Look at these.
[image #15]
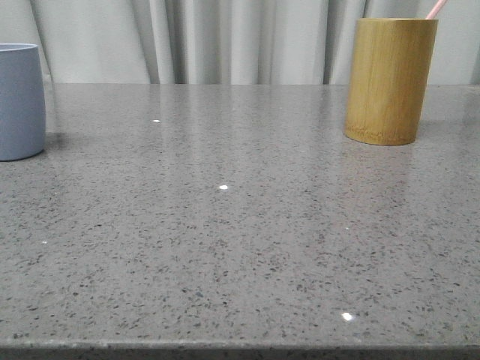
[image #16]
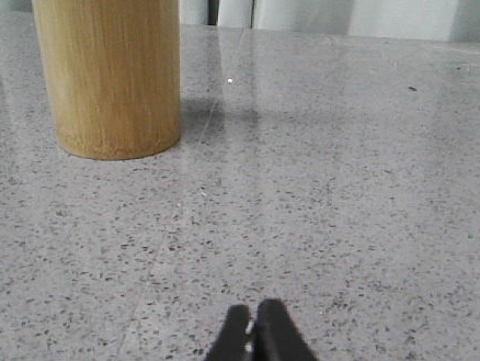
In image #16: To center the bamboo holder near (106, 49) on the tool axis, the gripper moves 3.3 inches to the left and 1.6 inches up.
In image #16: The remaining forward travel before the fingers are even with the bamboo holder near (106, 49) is 8.0 inches.
